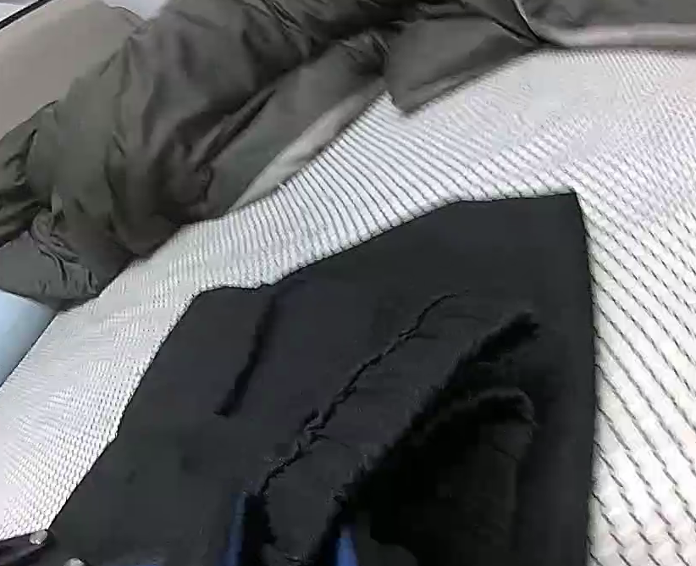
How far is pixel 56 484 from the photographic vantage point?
0.360 meters

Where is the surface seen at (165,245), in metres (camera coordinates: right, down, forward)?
(-0.255, -0.058, 0.706)

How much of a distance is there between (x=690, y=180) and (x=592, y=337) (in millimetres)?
131

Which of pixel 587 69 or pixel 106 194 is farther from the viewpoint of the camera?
pixel 106 194

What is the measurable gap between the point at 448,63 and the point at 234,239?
1.024 feet

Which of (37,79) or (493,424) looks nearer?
(493,424)

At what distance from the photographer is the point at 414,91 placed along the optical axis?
0.553m

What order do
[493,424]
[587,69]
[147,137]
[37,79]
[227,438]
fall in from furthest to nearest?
[37,79]
[147,137]
[587,69]
[227,438]
[493,424]

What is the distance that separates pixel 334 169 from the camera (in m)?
0.544

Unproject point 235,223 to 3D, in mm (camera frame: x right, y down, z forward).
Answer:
(-129, -71, 596)

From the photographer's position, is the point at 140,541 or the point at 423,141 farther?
the point at 423,141

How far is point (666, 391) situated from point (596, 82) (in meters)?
0.322

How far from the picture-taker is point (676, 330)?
0.610ft

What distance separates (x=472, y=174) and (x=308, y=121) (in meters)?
0.317

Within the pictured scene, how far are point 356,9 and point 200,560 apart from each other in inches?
27.87

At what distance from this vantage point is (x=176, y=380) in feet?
0.992

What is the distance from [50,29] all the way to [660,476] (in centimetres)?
189.4

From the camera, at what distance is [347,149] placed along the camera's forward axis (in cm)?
56.3

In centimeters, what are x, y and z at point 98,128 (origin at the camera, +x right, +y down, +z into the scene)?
(-32.8, -22.3, 63.1)

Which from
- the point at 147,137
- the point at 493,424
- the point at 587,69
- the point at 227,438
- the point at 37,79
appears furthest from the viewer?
the point at 37,79

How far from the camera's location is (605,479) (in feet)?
0.519

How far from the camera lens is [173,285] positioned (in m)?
0.569

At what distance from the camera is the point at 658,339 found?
188 millimetres
